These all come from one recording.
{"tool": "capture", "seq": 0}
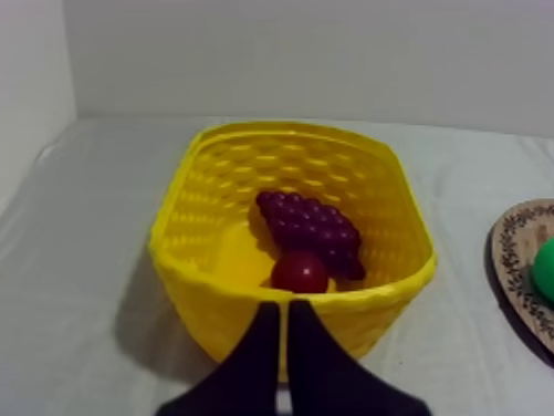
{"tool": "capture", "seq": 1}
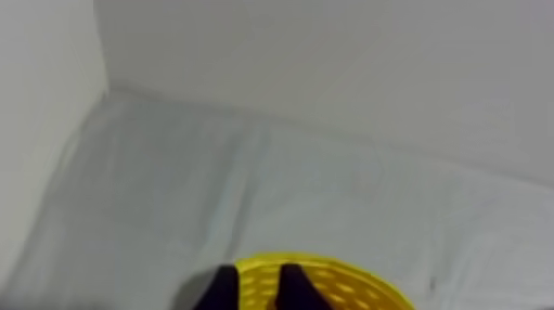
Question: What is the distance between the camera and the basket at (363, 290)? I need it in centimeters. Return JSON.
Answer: {"value_cm": 40.4}

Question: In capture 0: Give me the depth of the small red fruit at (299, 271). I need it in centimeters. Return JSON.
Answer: {"value_cm": 34.6}

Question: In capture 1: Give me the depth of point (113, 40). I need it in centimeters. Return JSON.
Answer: {"value_cm": 58.7}

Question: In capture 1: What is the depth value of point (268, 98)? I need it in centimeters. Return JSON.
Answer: {"value_cm": 62.7}

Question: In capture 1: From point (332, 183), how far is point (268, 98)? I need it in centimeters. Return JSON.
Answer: {"value_cm": 16.2}

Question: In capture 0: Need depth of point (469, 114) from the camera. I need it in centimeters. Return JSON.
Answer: {"value_cm": 69.6}

